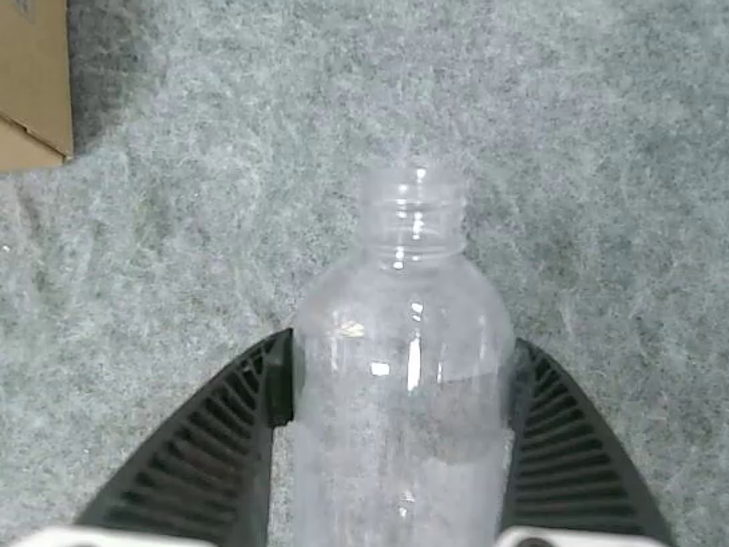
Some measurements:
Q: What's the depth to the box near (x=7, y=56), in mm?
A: 155mm
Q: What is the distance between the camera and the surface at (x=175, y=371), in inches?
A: 7.2in
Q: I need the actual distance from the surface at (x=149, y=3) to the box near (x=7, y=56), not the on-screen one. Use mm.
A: 56mm
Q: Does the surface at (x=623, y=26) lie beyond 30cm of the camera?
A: No
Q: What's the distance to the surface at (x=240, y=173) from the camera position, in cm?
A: 18.7cm
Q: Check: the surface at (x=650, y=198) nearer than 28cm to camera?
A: Yes
